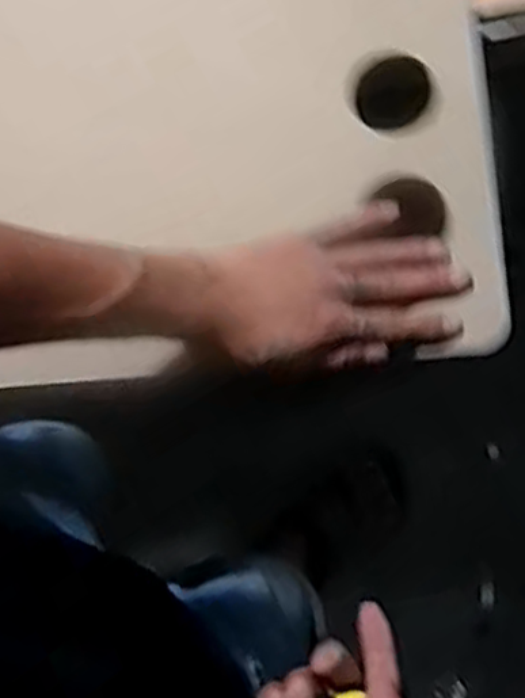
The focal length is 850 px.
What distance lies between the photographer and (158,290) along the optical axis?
50.3 cm

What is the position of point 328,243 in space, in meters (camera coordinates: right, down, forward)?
(0.045, -0.071, 0.563)

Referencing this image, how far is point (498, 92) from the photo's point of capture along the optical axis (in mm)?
1297

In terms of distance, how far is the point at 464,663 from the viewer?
1.36m

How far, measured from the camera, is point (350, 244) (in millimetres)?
564

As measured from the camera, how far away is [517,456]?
4.475 feet

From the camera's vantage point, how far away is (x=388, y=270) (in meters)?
0.56

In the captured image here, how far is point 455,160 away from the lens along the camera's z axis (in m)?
0.58

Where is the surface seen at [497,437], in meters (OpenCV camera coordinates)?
(0.373, 0.134, 1.358)

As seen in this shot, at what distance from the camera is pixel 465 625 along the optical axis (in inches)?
53.97

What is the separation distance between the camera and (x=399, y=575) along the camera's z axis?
1.37 m
